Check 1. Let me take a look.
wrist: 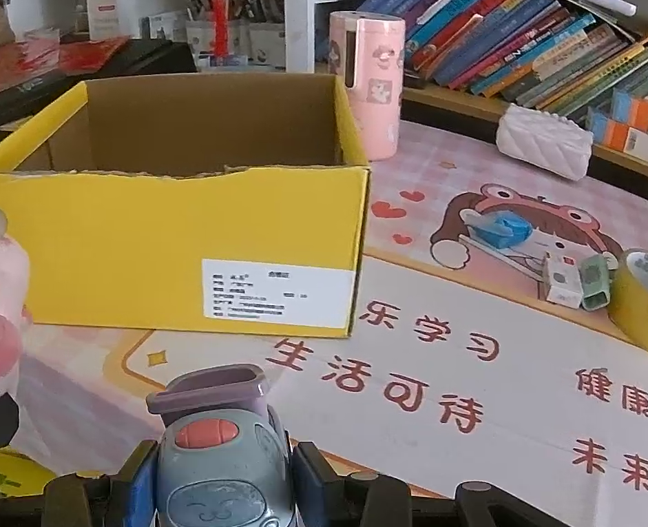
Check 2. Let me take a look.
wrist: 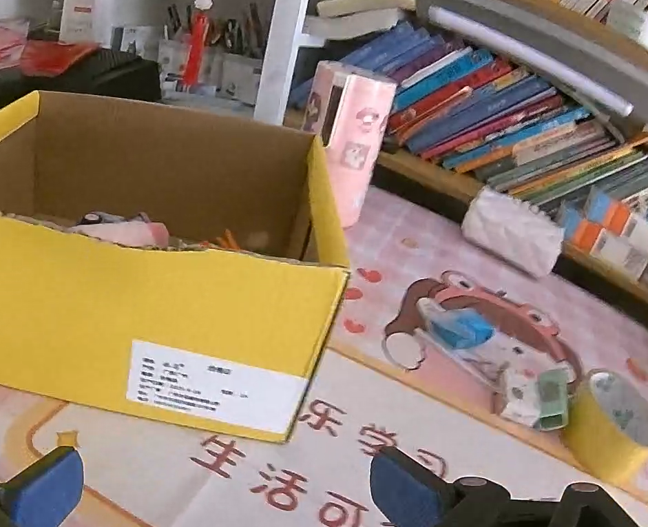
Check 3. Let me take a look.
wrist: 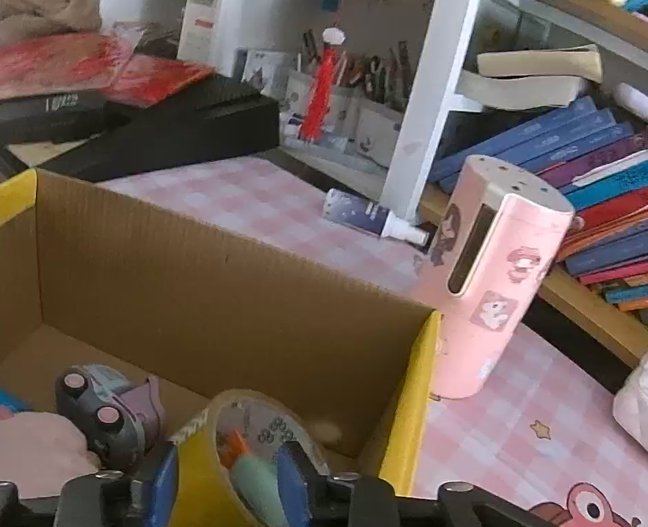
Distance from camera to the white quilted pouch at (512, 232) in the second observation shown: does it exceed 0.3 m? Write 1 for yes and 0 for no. 1
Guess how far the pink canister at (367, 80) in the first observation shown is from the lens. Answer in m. 0.522 m
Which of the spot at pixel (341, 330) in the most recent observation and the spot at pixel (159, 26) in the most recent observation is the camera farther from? the spot at pixel (159, 26) in the most recent observation
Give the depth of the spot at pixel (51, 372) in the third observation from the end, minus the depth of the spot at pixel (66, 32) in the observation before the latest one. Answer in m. -0.598 m
